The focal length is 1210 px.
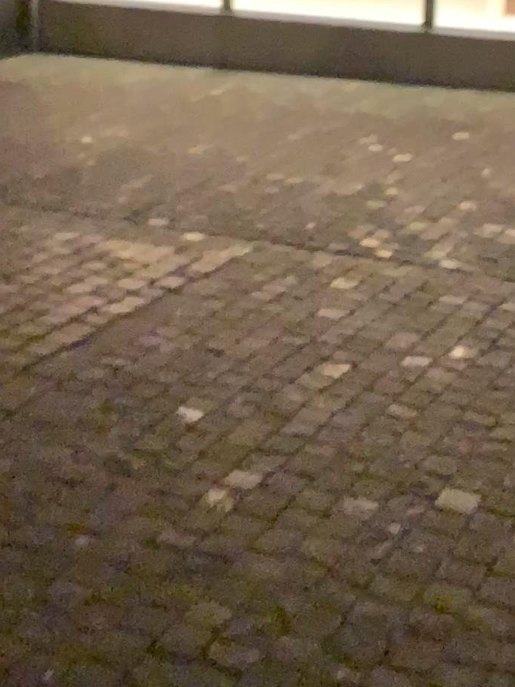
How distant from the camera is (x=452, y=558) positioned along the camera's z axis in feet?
8.46

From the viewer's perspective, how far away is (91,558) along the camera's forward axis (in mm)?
2631

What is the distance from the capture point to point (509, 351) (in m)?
3.69

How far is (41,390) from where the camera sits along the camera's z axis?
11.3 feet

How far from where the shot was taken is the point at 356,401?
335cm

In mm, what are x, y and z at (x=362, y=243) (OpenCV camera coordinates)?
(414, -392, 4740)

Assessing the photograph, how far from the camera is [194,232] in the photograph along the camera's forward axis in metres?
4.87

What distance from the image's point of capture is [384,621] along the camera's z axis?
2.39 m

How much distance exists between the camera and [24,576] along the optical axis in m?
2.58

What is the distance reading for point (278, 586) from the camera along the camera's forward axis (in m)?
2.51

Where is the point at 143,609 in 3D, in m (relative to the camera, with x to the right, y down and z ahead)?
(-0.22, 0.52, 2.46)
